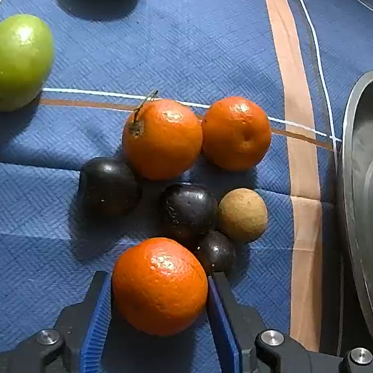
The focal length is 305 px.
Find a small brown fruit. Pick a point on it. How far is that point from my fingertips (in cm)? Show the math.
Where the fingertips would meet: at (154, 278), depth ~ 13.1 cm
Small brown fruit: at (241, 215), depth ~ 13.2 cm
Forward = object depth - fingertip depth = 13.2 - 13.1 = 0.1 cm
Right of the fingertips ~ 3.9 cm
Down from the fingertips ~ -2.8 cm
Total distance = sqrt(forward**2 + right**2 + down**2) = sqrt(0.1**2 + 3.9**2 + (-2.8)**2) = 4.8 cm
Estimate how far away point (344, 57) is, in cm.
20.5
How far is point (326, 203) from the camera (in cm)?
17.0
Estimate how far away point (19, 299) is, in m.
0.121
